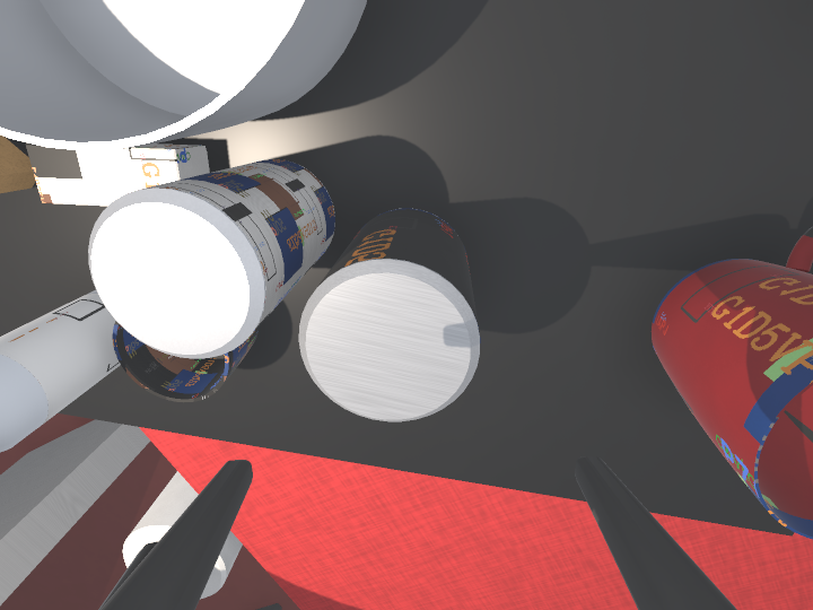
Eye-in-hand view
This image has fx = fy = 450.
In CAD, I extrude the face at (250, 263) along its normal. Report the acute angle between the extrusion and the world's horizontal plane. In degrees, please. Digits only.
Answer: 45
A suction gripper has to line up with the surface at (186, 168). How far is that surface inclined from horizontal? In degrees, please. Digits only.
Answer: 90
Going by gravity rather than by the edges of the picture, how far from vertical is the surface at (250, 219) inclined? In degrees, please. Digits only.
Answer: 0
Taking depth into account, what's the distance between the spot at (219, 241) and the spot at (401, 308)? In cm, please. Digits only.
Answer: 6.8
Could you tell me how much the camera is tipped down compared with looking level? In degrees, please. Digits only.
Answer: 67
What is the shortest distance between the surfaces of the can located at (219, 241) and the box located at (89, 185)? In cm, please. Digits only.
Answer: 1.0
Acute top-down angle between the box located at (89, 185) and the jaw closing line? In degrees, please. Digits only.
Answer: 3
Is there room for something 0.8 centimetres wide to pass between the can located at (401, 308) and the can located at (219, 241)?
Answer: yes
